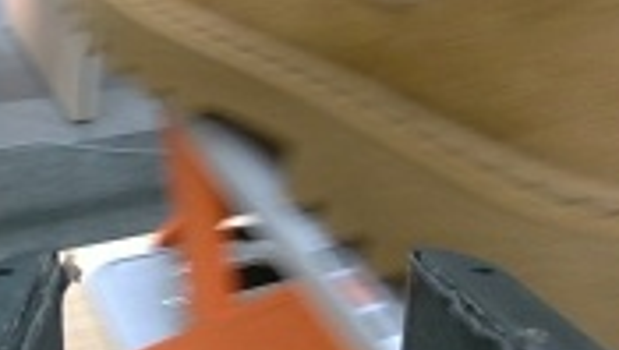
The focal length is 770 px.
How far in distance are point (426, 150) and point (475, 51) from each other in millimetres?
25

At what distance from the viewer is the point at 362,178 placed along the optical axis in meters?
0.21

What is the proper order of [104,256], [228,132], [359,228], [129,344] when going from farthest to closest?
[104,256], [129,344], [228,132], [359,228]

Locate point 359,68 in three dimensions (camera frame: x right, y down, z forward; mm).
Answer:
(12, -28, 212)

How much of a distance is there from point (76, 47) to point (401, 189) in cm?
160.8

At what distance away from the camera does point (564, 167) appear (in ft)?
0.61

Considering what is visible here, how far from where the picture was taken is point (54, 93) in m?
1.84

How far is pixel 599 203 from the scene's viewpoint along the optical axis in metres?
0.18

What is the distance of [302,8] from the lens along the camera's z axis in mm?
220

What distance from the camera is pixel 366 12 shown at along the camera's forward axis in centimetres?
20.4

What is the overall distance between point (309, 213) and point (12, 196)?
1381 mm

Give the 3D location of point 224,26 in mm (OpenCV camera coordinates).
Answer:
(-27, -46, 242)

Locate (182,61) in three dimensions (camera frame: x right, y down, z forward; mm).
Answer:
(-42, -36, 249)

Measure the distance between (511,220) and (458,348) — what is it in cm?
10.1

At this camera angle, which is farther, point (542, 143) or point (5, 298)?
point (542, 143)

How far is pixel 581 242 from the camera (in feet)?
0.61

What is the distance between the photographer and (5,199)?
1.47 m

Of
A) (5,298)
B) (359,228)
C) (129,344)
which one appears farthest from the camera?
(129,344)

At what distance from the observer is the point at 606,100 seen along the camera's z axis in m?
0.18

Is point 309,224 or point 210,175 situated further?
point 210,175

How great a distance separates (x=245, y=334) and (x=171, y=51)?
0.10 m

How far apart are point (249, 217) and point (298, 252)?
0.03 meters
